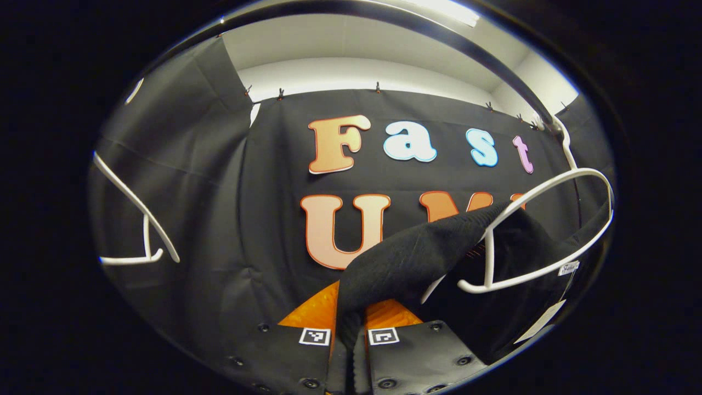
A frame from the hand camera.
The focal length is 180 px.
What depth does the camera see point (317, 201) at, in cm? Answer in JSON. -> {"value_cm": 66.5}
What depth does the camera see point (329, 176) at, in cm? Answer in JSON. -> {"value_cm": 68.9}
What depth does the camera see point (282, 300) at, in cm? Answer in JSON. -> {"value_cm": 59.7}
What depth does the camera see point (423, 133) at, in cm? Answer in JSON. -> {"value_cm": 70.0}
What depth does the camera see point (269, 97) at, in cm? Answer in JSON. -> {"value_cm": 92.9}
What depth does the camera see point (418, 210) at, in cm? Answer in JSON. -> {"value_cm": 60.7}
